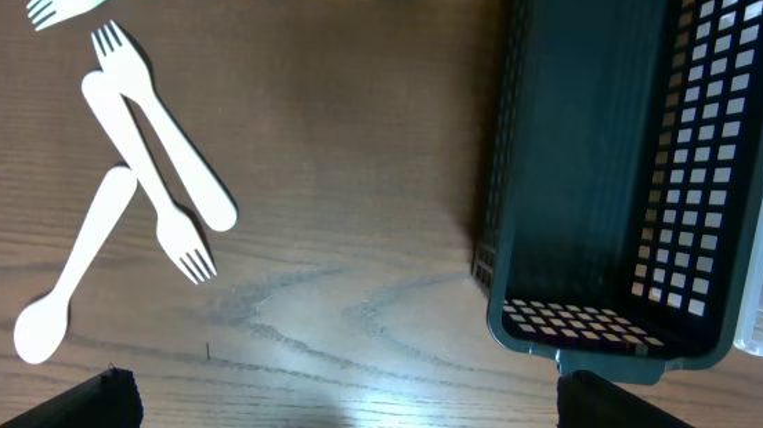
How much must you move, and which ways, to put your fingers on the black basket seen at 640,104? It needs 20.2 centimeters right, 1.9 centimeters up and 24.0 centimeters forward.
The pale utensil seen at 125,68: lateral and vertical shift needed to align the TCP? 14.8 centimeters left and 4.1 centimeters up should do it.
What's the approach-axis offset to the pale utensil seen at 125,68 from the fingertips? Around 25.1 centimeters forward.
